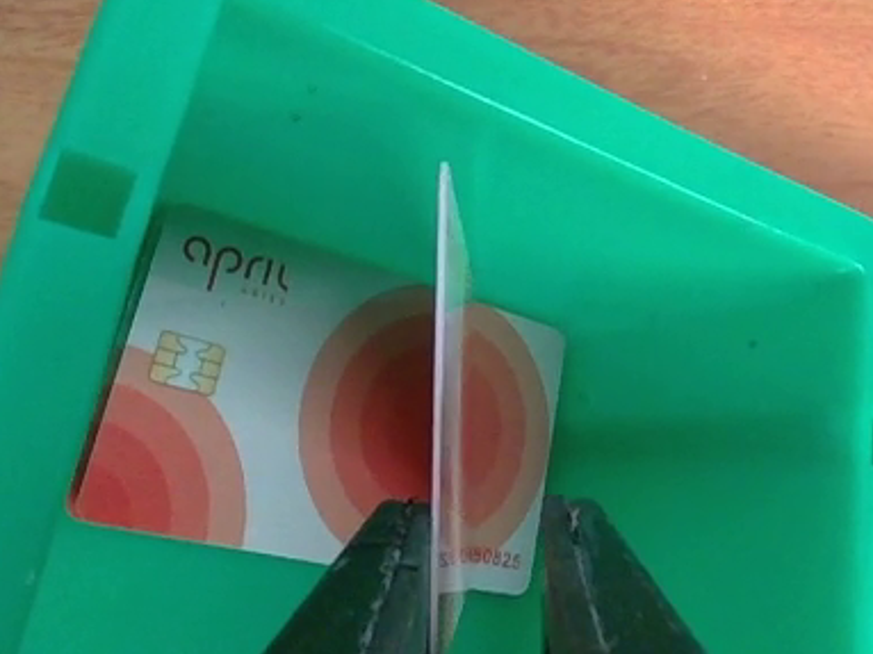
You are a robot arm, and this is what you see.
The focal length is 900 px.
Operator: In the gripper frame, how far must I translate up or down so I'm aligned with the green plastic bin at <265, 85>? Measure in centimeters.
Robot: Shift 4.0 centimeters up.
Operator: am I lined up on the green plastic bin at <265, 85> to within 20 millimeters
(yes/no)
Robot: No.
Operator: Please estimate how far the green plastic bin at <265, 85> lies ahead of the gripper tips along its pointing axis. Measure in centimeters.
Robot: 3.6 centimeters from the fingertips.
